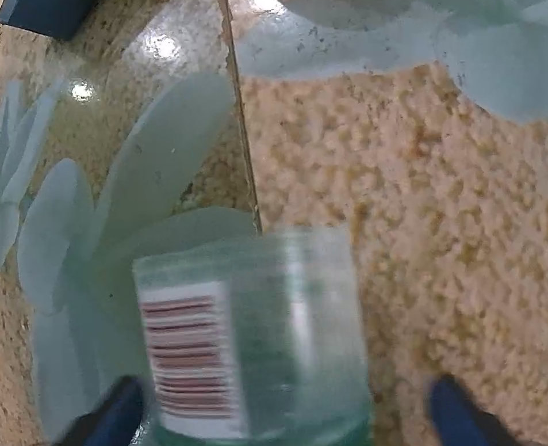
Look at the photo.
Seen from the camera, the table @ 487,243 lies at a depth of 10.2 cm.
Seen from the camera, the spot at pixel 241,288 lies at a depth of 6.8 cm.
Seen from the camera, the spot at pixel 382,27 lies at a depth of 11.9 cm.
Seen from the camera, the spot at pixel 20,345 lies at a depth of 18.3 cm.
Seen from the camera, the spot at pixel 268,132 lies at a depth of 13.1 cm.
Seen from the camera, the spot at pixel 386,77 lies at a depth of 11.7 cm.
